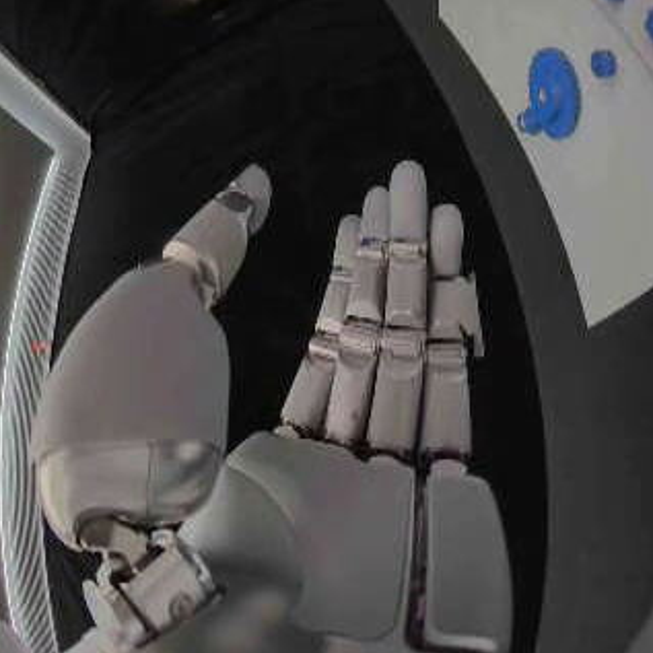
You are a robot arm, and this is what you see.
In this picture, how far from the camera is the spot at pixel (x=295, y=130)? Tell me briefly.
75.5cm.
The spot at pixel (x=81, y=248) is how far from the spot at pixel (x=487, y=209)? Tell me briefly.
Best guess: 161.1cm.
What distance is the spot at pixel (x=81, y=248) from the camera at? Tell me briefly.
Maybe 96.9cm.
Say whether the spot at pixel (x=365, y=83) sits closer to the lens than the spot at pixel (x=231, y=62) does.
Yes
